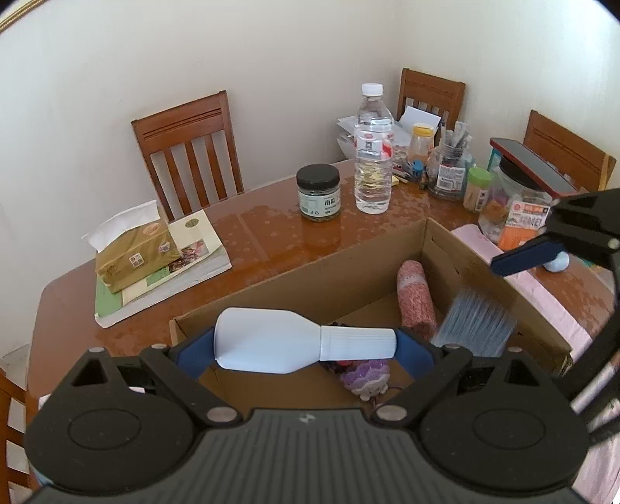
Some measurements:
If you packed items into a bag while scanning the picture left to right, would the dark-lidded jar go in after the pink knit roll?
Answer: no
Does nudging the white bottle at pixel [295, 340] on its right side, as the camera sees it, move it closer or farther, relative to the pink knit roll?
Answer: farther
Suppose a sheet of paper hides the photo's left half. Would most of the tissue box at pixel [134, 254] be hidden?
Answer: yes
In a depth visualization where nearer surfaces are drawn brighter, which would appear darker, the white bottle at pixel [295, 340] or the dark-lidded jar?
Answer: the dark-lidded jar
